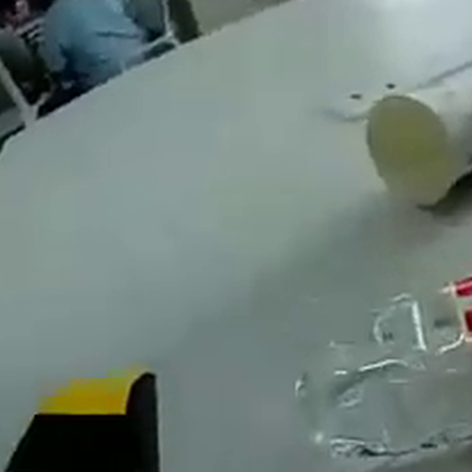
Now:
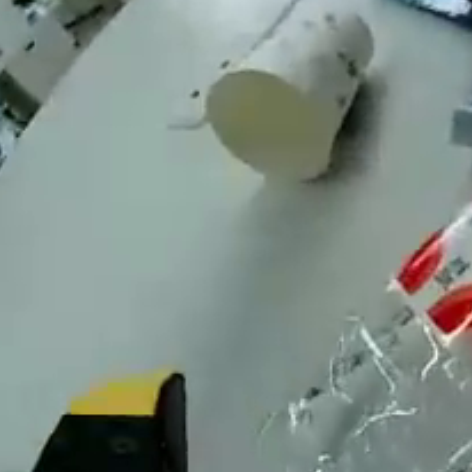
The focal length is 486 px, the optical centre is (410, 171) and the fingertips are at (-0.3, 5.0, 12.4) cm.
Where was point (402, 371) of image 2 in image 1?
[426, 343]
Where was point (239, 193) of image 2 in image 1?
[361, 189]
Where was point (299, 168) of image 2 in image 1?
[417, 192]
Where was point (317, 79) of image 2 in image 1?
[463, 133]
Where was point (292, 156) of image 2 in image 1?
[416, 181]
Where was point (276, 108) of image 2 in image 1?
[423, 140]
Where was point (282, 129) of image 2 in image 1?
[419, 157]
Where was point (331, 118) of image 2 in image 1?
[459, 166]
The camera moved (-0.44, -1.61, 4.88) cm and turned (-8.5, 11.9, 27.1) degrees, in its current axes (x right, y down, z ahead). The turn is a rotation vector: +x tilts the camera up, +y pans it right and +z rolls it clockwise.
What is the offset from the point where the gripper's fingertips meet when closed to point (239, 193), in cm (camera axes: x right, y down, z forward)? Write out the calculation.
In image 1: (361, 189)
Lens distortion: small
Without the rotation = (361, 189) rotated by (8.5, -11.9, -27.1) degrees = (256, 164)
Shift in y = 164 − 193 = -29 px
Pixels from centre = 164 − 171 = -7 px
Depth = (focal length × move down − pixels from centre × move ahead) ÷ shift = (486 × (-1.61) − (-7) × 4.88) ÷ (-29) = (-782.46 − (-34.16)) ÷ (-29) = -748.3 ÷ (-29) = 25.8 cm
Right of the camera ≈ -9.5 cm
Down from the camera ≈ 1.2 cm
From the fingertips = (right, down, depth) − fingertips = (-9.5, 1.2, 25.8) − (-0.3, 5.0, 12.4) = (-9.2, -3.8, 13.4) cm
Between the fingers? no
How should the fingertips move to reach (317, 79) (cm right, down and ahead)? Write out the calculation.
In image 1: (463, 133)
Lens distortion: too large to triangulate
Estimated depth ≈ 21.1 cm
Right of the camera ≈ -4.2 cm
Down from the camera ≈ -4.1 cm
From the fingertips = (right, down, depth) − fingertips = (-4.2, -4.1, 21.1) − (-0.3, 5.0, 12.4) = (-3.9, -9.1, 8.7) cm
Between the fingers? no
